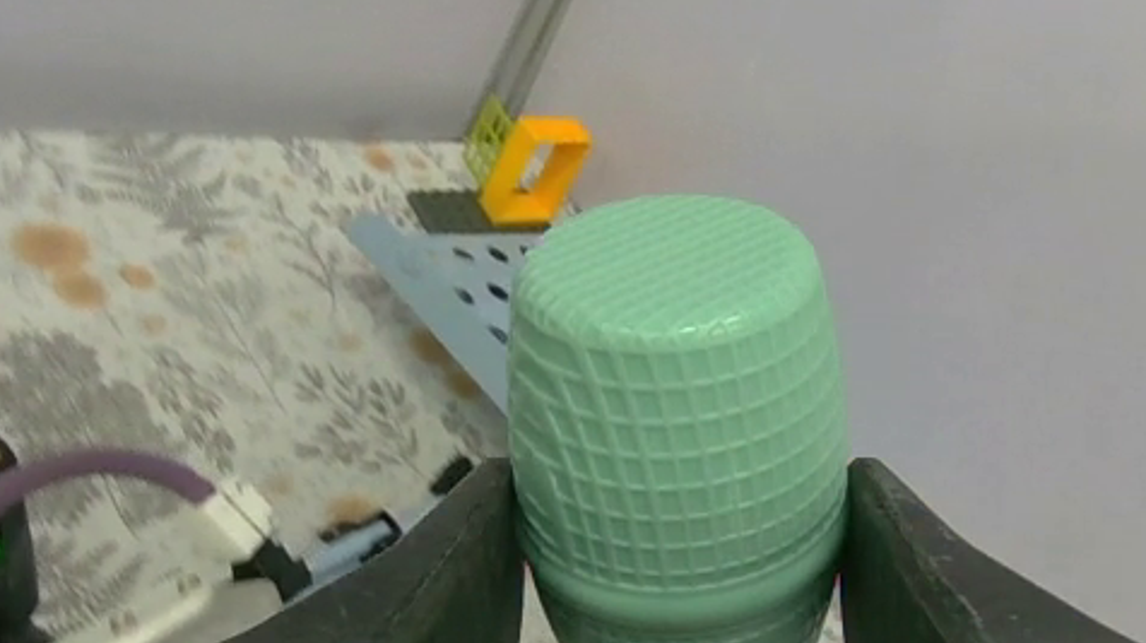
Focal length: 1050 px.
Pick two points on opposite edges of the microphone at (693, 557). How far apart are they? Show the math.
Actual size: about 3.7 cm
Endpoints: (528, 557), (836, 557)
Size in the image = 836 - 528 = 308 px
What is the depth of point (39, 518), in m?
0.563
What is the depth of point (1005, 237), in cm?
72.7
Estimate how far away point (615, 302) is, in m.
0.111
